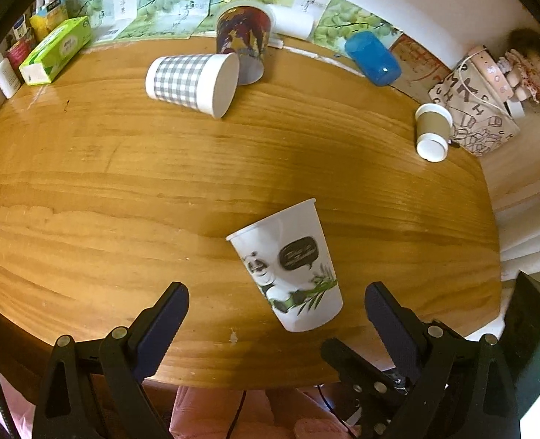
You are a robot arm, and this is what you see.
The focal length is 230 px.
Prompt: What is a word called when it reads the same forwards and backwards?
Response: A word that reads the same both ways is called a palindrome.

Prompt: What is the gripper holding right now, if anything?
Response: Nothing, it is empty

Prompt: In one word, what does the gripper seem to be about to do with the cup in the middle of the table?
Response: Grasping

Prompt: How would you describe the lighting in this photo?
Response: Bright, soft indoor light

Prompt: I'm trying to figure out how much farther back the blue cup at (372,58) is than the dark printed cup at (244,43). Any idea?
Response: 9.9 centimetres

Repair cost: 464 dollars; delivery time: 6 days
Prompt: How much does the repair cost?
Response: 464 dollars

